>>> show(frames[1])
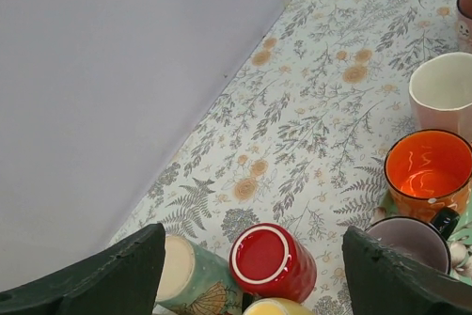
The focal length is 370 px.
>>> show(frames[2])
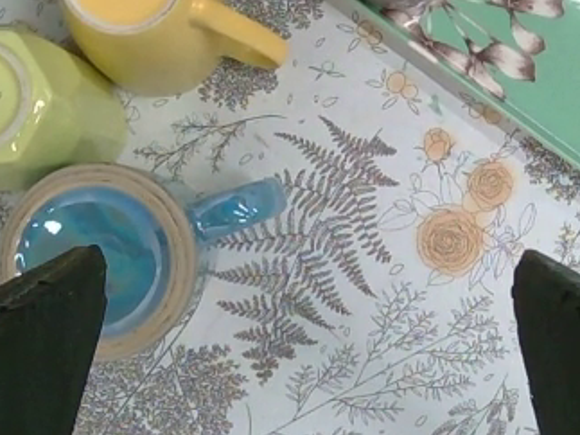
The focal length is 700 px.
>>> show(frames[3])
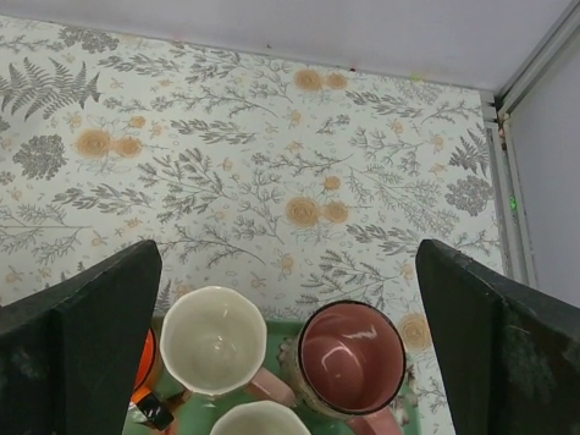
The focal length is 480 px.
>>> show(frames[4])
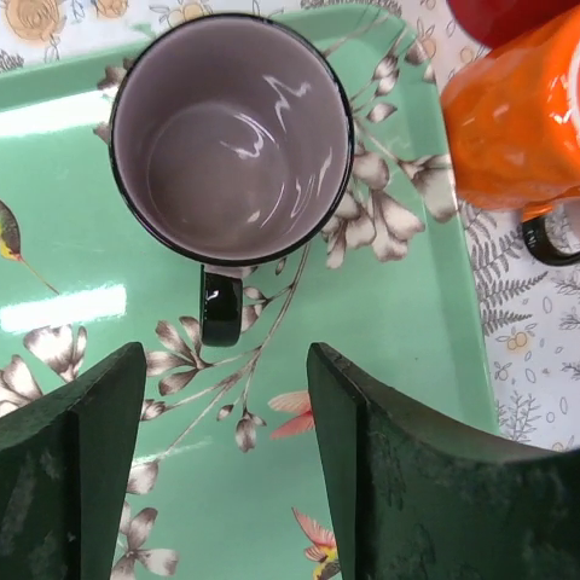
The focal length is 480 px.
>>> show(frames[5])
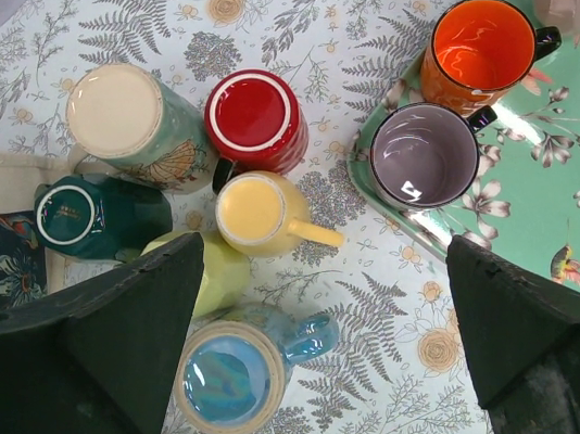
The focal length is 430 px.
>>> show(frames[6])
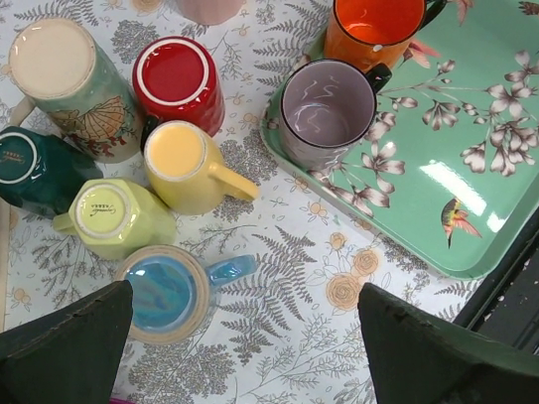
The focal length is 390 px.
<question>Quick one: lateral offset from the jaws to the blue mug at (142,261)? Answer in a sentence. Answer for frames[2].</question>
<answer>To be in line with the blue mug at (142,261), the fingertips should slide 0.069 meters to the left.</answer>
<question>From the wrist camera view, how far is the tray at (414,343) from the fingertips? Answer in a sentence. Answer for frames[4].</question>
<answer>The gap from the gripper tips to the tray at (414,343) is around 0.169 meters.</answer>
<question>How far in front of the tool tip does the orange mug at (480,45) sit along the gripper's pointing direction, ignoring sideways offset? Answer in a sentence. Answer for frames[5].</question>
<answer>Counting only the direction the gripper points, the orange mug at (480,45) is ahead of the jaw tips by 0.296 meters.</answer>
